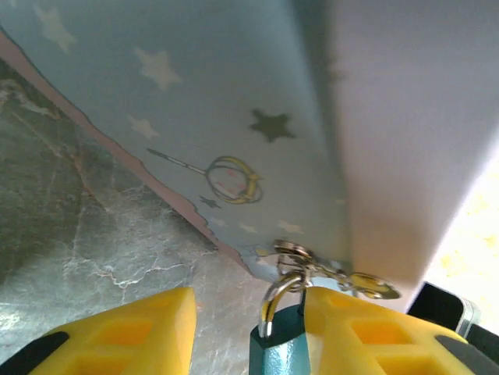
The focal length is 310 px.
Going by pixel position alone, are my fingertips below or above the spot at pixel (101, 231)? below
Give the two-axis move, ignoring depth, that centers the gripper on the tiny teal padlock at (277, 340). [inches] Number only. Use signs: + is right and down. [+0.4, +0.5]
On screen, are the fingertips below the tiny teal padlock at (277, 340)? no
